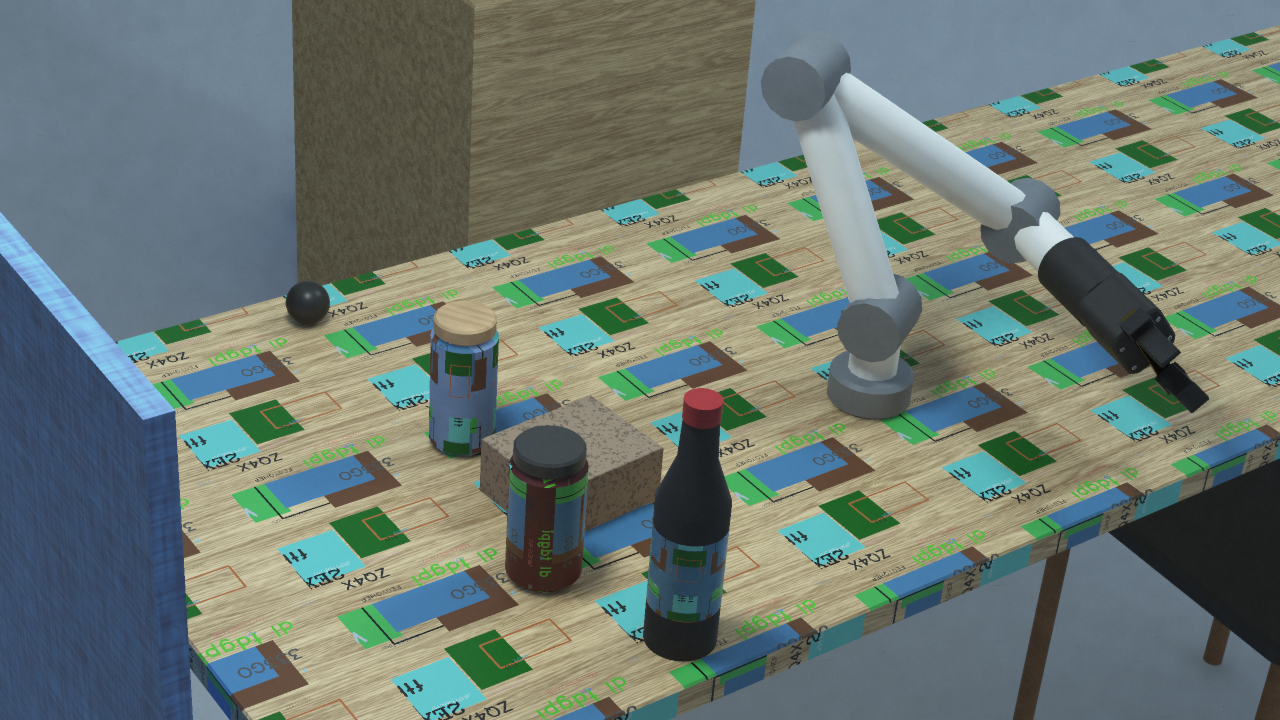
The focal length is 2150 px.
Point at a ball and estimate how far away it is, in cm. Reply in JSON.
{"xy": [307, 302], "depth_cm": 207.6}
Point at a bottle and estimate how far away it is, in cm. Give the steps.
Location: (689, 538)
Opposite edges: (653, 520), (729, 528)
Apparent span = √((729 - 653)² + (528 - 520)²) = 76 px
Physical span ≈ 5.8 cm
Distance from the camera = focal length × physical span / apparent span = 2150 × 5.8 / 76 = 164.1 cm
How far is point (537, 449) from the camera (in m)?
1.722
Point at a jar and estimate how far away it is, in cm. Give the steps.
Location: (546, 508)
Opposite edges: (543, 591), (550, 425)
Apparent span = √((550 - 543)² + (591 - 425)²) = 166 px
Physical span ≈ 13.9 cm
Distance from the camera = focal length × physical span / apparent span = 2150 × 13.9 / 166 = 180.0 cm
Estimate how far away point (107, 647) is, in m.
1.427
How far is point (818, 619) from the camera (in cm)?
177.2
